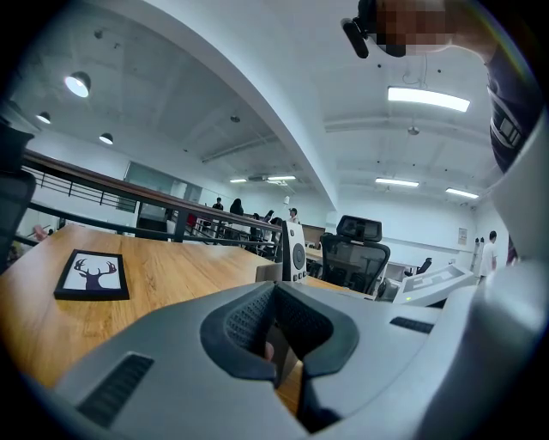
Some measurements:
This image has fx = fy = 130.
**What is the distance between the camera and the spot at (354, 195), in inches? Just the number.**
187.4

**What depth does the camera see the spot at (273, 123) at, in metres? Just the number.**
1.444

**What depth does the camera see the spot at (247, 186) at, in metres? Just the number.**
6.553

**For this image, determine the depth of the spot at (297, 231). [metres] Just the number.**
0.191

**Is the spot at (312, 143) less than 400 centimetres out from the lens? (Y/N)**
Y

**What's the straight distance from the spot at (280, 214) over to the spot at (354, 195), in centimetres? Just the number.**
322.5

